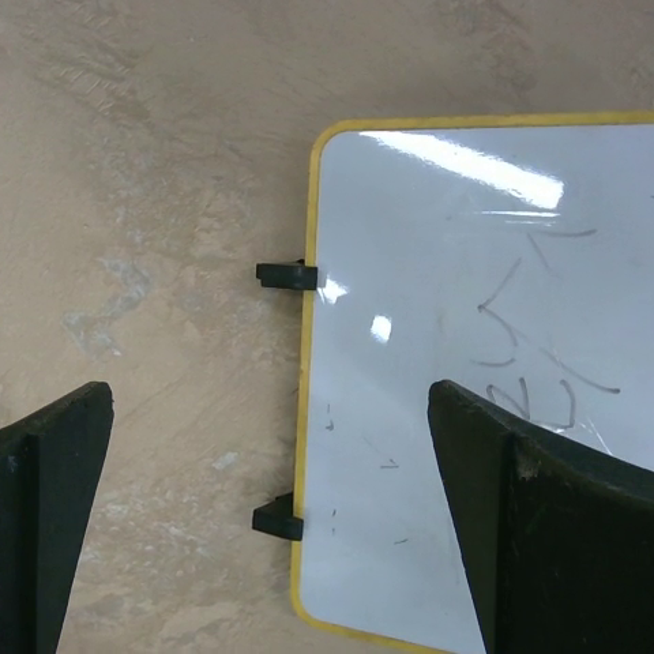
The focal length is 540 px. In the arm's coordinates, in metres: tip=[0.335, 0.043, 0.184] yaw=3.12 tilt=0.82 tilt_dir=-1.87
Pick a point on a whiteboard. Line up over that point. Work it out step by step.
Whiteboard: at (517, 265)
Going straight down, the gripper lands at: (190, 328)
Offset right in the image ~ 0.152 m
Offset up in the image ~ 0.036 m
Image right, in the arm's axes = (cos(yaw), sin(yaw)) = (cos(3.12), sin(3.12)) = (-1.000, 0.022)
Image up, in the arm's axes = (-sin(yaw), cos(yaw)) = (-0.022, -1.000)
Move = offset right * image right + offset up * image up = 0.152 * (-1.000, 0.022) + 0.036 * (-0.022, -1.000) = (-0.153, -0.033) m
Target = tip + move = (0.335, 0.043) + (-0.153, -0.033) = (0.182, 0.010) m
Length of the move = sqrt((-0.153)**2 + (-0.033)**2) = 0.157 m
Lined up before moving (within 0.02 m)? 0.157 >= 0.02, so no
